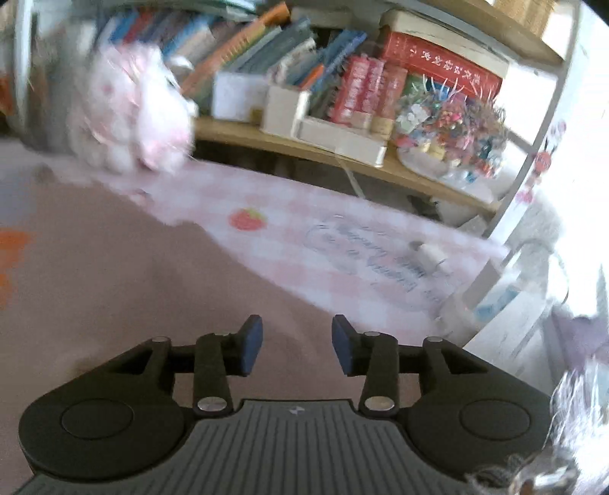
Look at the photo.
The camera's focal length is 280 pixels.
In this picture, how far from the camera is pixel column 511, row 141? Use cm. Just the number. 32.0
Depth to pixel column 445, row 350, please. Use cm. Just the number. 7.7
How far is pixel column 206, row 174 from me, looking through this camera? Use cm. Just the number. 35.3
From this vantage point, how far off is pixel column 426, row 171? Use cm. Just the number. 39.2
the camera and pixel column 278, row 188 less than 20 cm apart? no
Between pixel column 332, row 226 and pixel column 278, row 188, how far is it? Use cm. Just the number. 9.0
